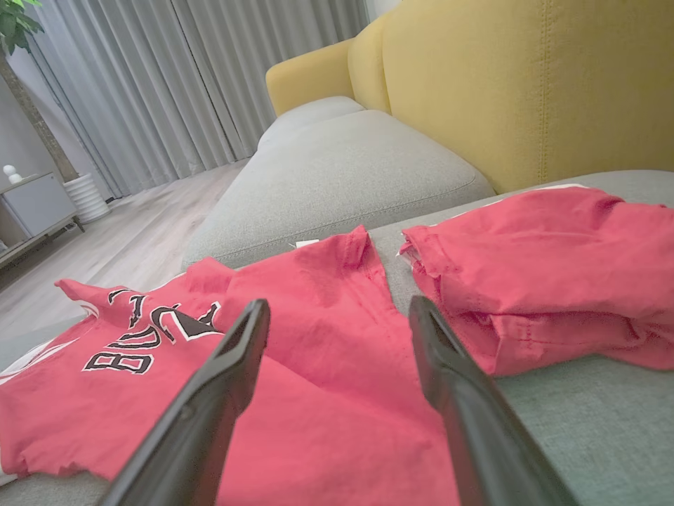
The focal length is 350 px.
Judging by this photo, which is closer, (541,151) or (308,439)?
(308,439)

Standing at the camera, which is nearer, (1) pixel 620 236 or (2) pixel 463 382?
(2) pixel 463 382

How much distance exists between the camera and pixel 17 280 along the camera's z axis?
2.034 metres

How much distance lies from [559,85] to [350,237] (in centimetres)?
36.6

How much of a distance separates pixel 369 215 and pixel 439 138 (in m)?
0.415

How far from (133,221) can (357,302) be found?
268.6 cm

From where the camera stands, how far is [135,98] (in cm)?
327.1

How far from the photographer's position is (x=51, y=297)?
1594 millimetres

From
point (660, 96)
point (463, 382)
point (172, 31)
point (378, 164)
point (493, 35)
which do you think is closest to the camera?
point (463, 382)

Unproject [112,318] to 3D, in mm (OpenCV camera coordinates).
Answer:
(-217, 63, 327)

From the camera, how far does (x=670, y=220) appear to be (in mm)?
197

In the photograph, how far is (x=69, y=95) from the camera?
10.555ft

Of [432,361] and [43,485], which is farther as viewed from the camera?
[43,485]

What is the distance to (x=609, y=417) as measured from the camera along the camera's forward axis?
0.476 feet

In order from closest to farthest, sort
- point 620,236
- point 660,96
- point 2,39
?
point 620,236 < point 660,96 < point 2,39

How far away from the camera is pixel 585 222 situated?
247 mm

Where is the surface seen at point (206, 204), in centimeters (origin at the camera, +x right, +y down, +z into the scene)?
(-86.6, -32.1, 232.7)

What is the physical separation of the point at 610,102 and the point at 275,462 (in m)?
0.559

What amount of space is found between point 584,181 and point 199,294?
43.8cm

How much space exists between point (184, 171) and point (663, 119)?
3.745 meters

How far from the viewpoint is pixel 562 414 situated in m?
0.151

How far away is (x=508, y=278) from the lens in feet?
0.589

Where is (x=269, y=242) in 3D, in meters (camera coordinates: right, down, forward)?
(-0.109, -0.017, 0.563)
